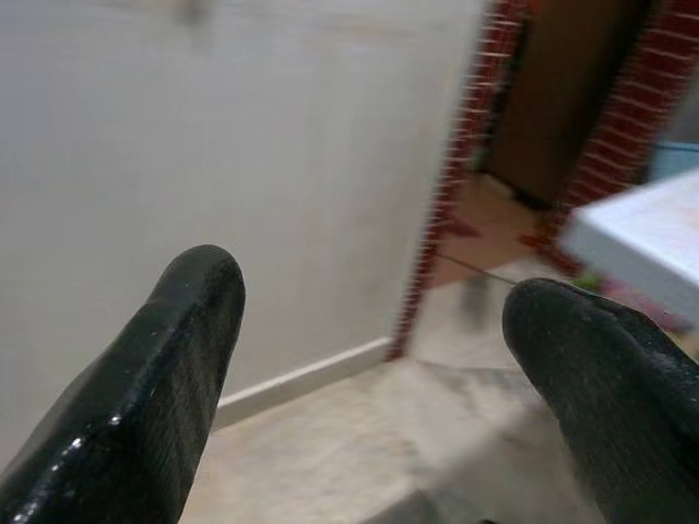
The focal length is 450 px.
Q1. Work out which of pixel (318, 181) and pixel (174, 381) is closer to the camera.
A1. pixel (174, 381)

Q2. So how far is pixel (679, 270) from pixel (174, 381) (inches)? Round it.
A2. 18

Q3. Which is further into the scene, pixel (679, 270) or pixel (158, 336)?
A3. pixel (679, 270)

